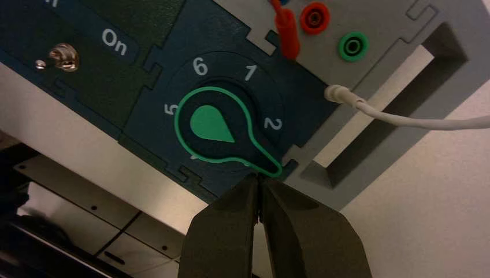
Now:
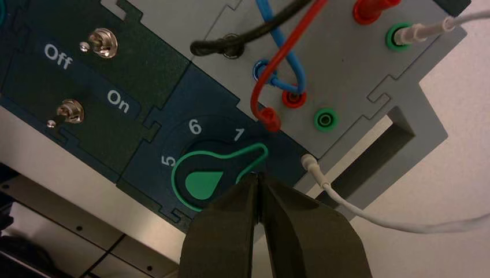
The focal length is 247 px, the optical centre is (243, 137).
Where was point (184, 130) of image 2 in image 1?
[188, 71]
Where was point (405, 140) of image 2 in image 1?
[455, 68]
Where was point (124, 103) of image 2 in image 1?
[121, 44]
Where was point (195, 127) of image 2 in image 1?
[200, 67]
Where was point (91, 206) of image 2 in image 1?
[101, 179]
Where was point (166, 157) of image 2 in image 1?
[170, 105]
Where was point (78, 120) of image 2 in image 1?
[73, 67]
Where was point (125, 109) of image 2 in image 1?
[122, 51]
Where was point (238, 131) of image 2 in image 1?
[249, 69]
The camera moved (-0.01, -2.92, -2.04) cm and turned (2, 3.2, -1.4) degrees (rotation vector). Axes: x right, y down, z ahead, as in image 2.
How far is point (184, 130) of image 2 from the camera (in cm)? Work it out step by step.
In image 1: (188, 71)
Lens distortion: small
Corrected for the turn = (188, 71) rotated by (-2, -3.2, 1.4) degrees = (175, 78)
Shift in y = 78 - 130 = -52 px
Pixels from centre = 78 - 137 = -59 px
Depth = (focal length * move down - pixels from centre * move ahead) / shift = (247 * (-2.92) - (-59) * (-2.04)) / (-52) = (-721.24 - 120.36) / (-52) = -841.6 / (-52) = 16.2 cm
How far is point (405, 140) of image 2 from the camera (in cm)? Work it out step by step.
In image 1: (455, 68)
Lens distortion: small
Corrected for the turn = (455, 68) rotated by (-2, -3.2, 1.4) degrees = (432, 85)
Shift in y = 85 - 140 = -55 px
Pixels from centre = 85 - 137 = -52 px
Depth = (focal length * move down - pixels from centre * move ahead) / shift = (247 * (-2.92) - (-52) * (-2.04)) / (-55) = (-721.24 - 106.08) / (-55) = -827.32 / (-55) = 15.0 cm
